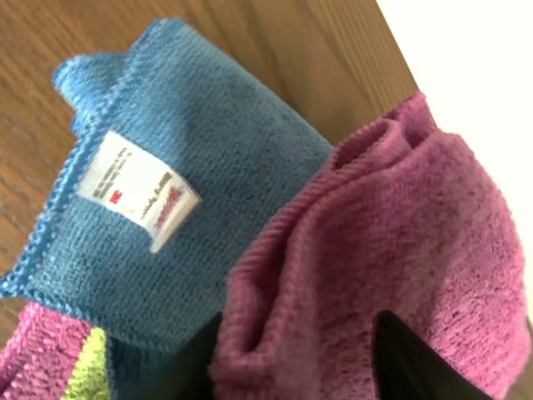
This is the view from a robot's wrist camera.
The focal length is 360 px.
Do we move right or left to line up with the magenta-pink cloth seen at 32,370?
left
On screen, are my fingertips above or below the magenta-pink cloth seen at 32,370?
above
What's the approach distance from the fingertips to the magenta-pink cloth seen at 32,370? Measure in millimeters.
11 millimeters
